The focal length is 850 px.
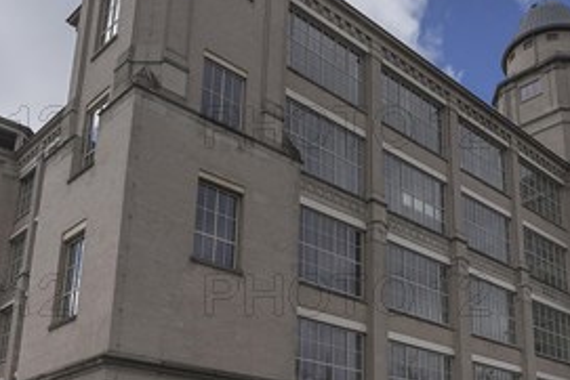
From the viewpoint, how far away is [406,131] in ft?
127

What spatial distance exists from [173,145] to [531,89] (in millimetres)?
35948

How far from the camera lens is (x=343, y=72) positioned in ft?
119

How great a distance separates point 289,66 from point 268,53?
123 inches

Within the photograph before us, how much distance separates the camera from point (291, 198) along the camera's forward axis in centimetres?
2888

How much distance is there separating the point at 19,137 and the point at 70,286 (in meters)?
23.5

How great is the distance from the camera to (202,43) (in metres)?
28.4

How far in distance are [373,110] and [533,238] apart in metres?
14.9

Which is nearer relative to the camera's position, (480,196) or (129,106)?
(129,106)

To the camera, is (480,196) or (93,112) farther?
(480,196)

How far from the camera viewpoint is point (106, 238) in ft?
81.3

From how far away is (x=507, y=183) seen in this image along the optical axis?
44707 millimetres

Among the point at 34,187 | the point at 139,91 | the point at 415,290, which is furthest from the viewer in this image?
the point at 34,187

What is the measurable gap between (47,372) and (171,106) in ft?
28.0

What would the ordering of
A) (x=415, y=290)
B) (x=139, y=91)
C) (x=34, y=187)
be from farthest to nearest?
(x=34, y=187)
(x=415, y=290)
(x=139, y=91)

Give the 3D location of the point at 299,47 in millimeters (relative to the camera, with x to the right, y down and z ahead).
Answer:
(630, -5777, 34374)

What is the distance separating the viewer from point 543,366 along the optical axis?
138 ft

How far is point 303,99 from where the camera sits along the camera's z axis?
33418 mm

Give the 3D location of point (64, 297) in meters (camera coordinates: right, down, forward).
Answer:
(-6.58, 3.24, 26.87)

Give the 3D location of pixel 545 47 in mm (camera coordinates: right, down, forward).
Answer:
(17651, -9743, 55536)

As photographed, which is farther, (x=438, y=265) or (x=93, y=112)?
(x=438, y=265)

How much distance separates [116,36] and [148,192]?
6767mm

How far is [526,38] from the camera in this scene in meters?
56.6
